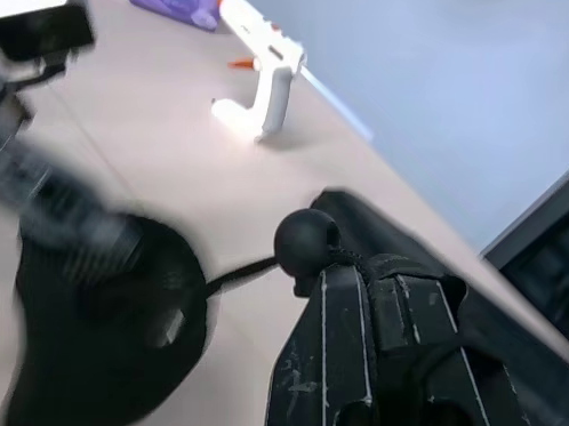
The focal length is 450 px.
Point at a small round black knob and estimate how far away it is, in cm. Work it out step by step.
Location: (307, 233)
Edge pixels: (274, 243), (338, 243)
Span in the image = 338 − 274 = 64 px
Real span ≈ 1.5 cm
Distance = focal length × real span / span in the image = 450 × 1.5 / 64 = 10.5 cm
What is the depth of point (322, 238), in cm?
10.3
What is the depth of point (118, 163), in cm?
38.8
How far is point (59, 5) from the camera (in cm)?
17.7
